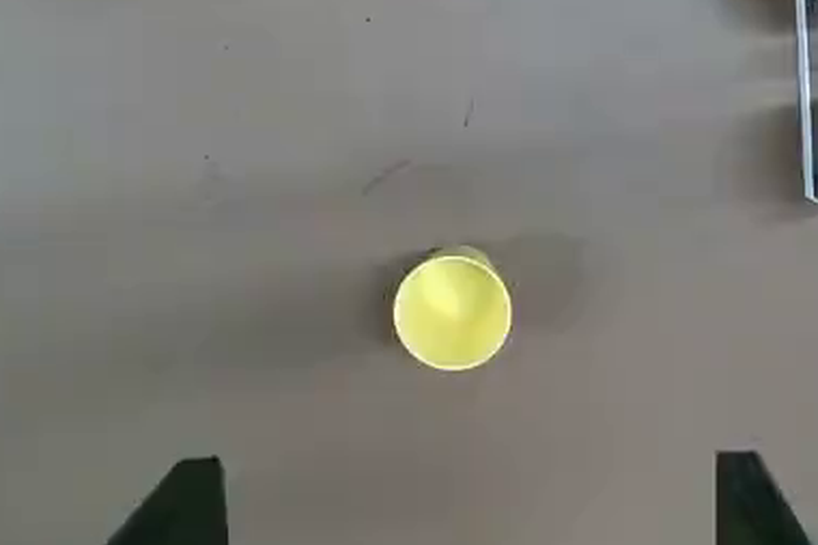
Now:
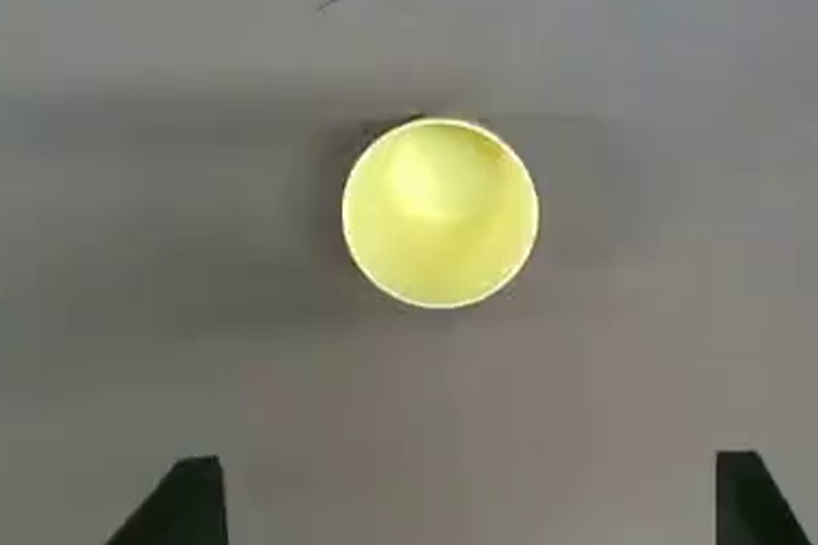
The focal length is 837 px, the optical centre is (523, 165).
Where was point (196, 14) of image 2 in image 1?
[289, 202]
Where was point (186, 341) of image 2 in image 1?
[301, 415]
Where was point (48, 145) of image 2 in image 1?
[203, 296]
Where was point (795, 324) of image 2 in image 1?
[706, 355]
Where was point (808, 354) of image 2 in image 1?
[719, 374]
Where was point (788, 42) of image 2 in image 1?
[667, 170]
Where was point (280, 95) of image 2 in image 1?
[346, 247]
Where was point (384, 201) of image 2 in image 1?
[419, 307]
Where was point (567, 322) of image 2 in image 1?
[550, 372]
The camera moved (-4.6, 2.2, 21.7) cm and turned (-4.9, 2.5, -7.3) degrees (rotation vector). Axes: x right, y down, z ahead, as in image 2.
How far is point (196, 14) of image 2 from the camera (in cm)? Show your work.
Same point in image 1: (289, 202)
Lens distortion: small
With the camera's turn undone = (289, 202) rotated by (4.9, -2.5, 7.3) degrees = (251, 98)
Shift in y = 98 - 14 = 84 px
Pixels from centre = 98 - 165 = -67 px
Depth = (focal length · move down - pixels from centre · move ahead) / shift = (837 · 2.2 - (-67) · 21.7) / 84 = (1841.4 - (-1453.9)) / 84 = 3295.3 / 84 = 39.2 cm
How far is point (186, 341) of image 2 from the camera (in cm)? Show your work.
Same point in image 1: (301, 415)
Lens distortion: small
With the camera's turn undone = (301, 415) rotated by (4.9, -2.5, 7.3) degrees = (241, 310)
Shift in x = 241 - 186 = 55 px
Pixels from centre = 241 - 523 = -282 px
Depth = (focal length · move right - pixels from centre · move ahead) / shift = (837 · (-4.6) - (-282) · 21.7) / 55 = (-3850.2 - (-6119.4)) / 55 = 2269.2 / 55 = 41.3 cm
